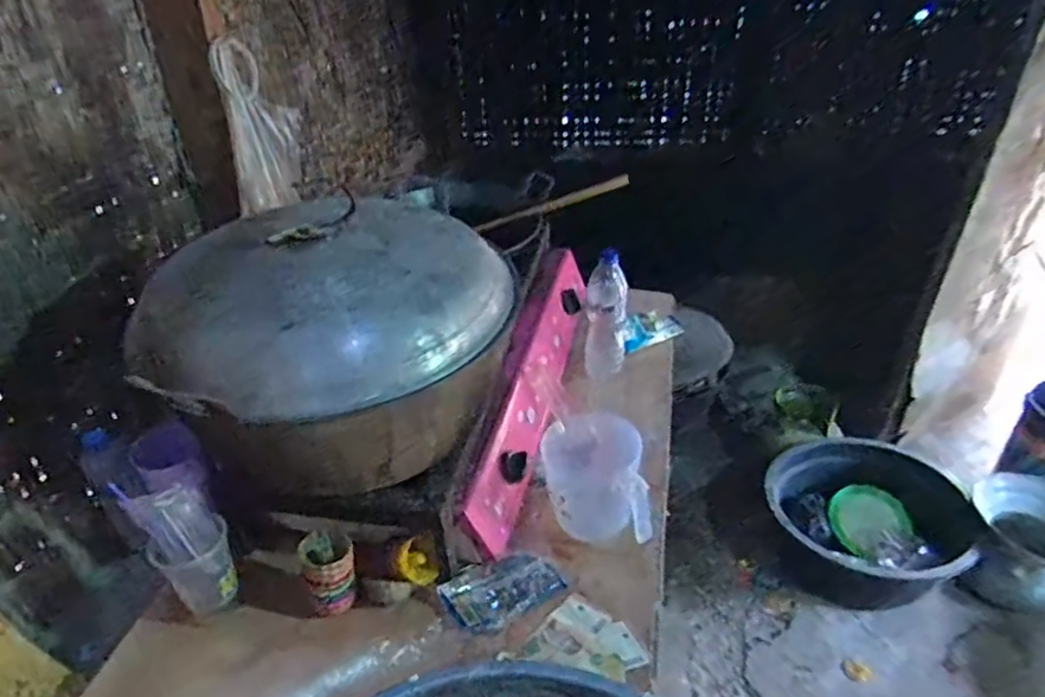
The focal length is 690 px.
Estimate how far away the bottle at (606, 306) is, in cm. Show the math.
Opposite edges: (607, 248), (606, 378)
Physical span ~ 22.2 cm
Span in pixels = sqrt((607 - 606)**2 + (378 - 248)**2) = 130 px
Distance from the camera = focal length * physical span / span in pixels = 690 * 22.2 / 130 = 117.8 cm
